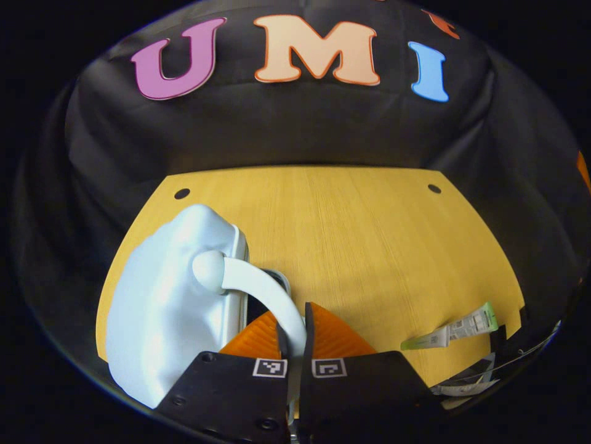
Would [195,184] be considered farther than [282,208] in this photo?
Yes

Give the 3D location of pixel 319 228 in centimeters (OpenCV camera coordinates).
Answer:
(5.3, 1.6, 43.6)

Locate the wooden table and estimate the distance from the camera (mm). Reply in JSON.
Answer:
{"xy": [350, 234], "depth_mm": 420}

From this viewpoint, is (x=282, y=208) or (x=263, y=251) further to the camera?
(x=282, y=208)

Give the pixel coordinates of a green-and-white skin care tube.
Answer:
(452,333)

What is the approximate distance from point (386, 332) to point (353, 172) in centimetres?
52.6

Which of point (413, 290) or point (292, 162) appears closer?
point (413, 290)

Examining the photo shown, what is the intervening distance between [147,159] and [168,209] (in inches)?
10.20

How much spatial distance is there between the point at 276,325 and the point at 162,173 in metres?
0.73

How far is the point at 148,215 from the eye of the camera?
0.48 meters

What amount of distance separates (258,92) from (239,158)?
9.60 inches

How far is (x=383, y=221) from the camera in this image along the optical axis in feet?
1.47

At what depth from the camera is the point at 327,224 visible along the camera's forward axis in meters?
0.45

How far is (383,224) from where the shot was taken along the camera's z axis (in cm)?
44.1

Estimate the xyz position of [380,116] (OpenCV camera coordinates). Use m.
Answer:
(0.256, -0.365, 0.480)

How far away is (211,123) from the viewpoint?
0.46m

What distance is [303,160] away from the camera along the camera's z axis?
1.972 feet

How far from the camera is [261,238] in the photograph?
41.6 centimetres

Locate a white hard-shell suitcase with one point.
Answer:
(165, 308)

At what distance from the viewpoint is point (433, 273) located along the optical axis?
13.11 inches
